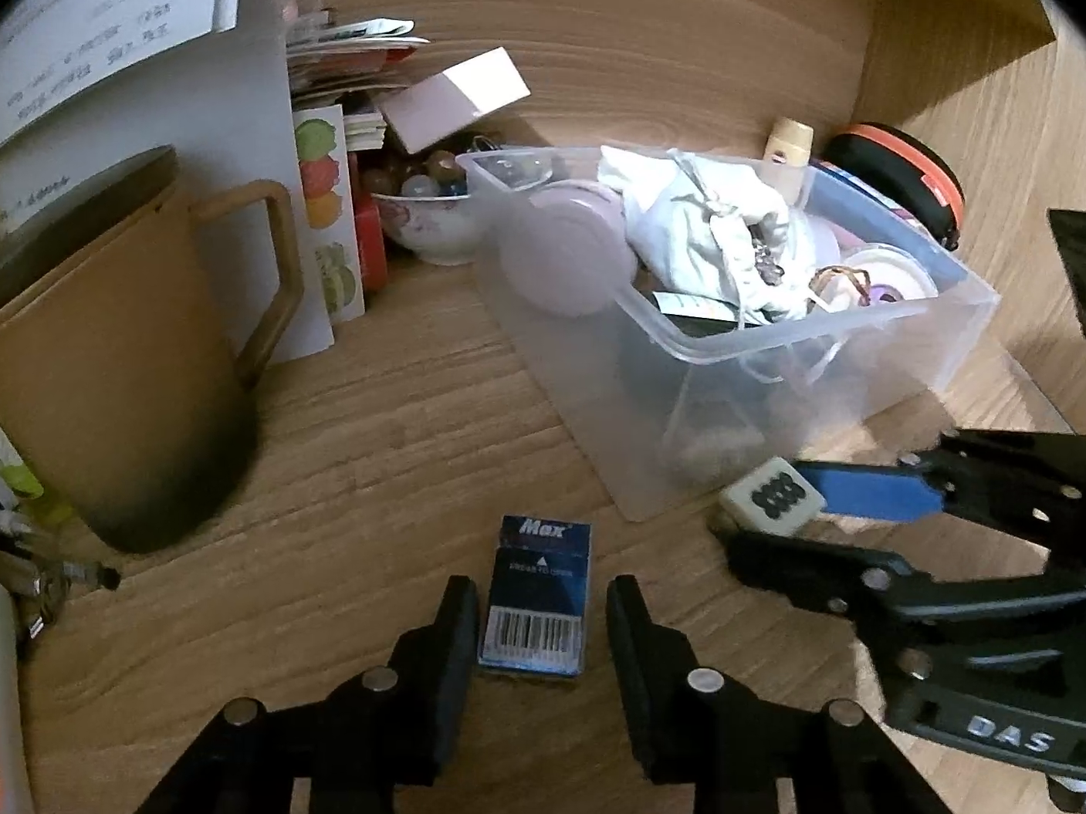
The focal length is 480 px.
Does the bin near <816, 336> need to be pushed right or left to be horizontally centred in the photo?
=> Left.
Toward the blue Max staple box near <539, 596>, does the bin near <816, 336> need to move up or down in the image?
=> Down.
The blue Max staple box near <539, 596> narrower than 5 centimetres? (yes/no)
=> Yes.
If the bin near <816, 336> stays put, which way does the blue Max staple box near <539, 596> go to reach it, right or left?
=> Right.
